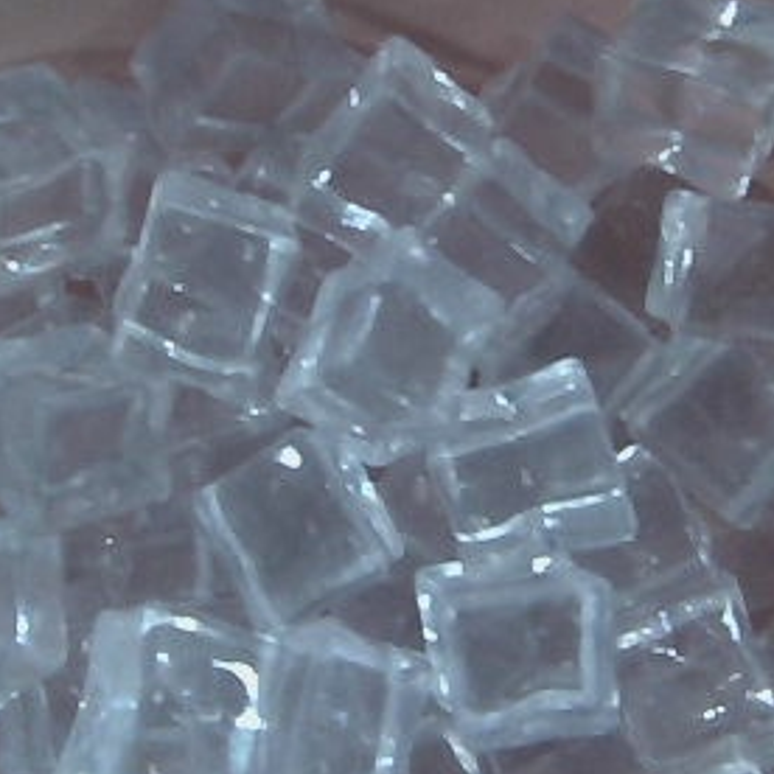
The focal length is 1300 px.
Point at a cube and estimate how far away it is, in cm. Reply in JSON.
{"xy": [520, 635], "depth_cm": 17.6}
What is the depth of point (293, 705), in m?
0.17
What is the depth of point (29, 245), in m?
0.18
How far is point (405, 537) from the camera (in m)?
0.18
